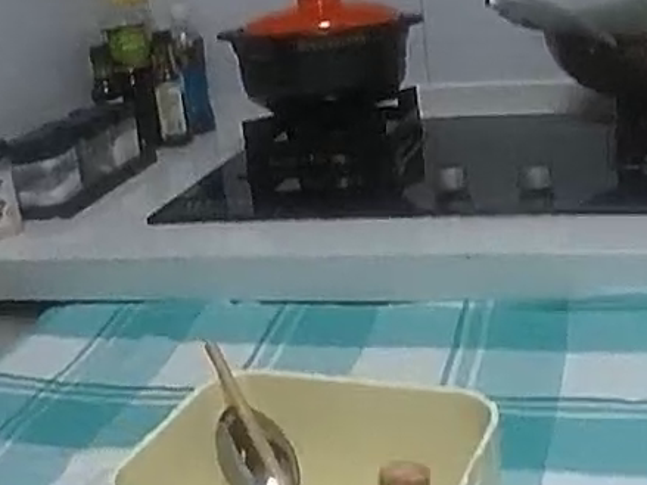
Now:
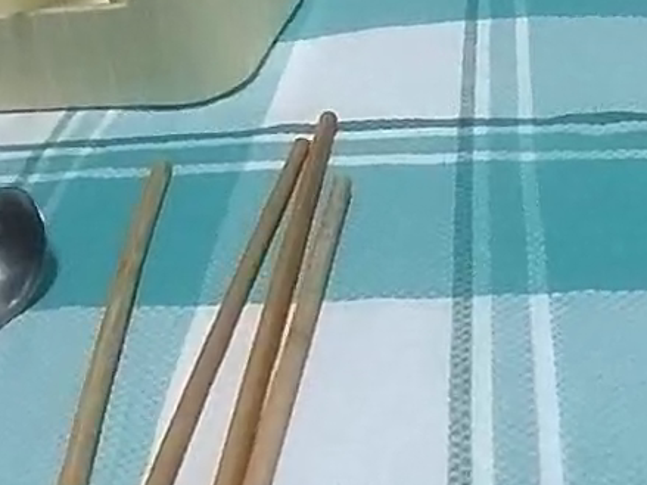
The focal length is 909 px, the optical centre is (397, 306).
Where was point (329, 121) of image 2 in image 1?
out of view
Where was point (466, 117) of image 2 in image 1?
out of view
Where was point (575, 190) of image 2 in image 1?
out of view
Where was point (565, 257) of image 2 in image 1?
out of view
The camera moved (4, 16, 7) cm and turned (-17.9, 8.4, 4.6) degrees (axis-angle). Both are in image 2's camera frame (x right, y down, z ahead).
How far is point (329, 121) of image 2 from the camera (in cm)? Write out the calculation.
Same point in image 1: out of view, so can't triangulate
Estimated depth ≈ 32.8 cm
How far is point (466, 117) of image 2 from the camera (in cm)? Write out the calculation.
Same point in image 1: out of view, so can't triangulate
Estimated depth ≈ 32.9 cm
